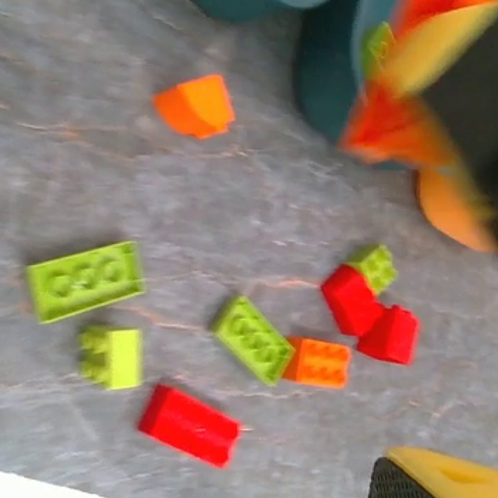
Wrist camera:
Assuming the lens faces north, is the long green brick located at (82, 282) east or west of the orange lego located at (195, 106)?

West.

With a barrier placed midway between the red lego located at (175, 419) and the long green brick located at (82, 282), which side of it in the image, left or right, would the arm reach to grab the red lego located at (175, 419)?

Right.

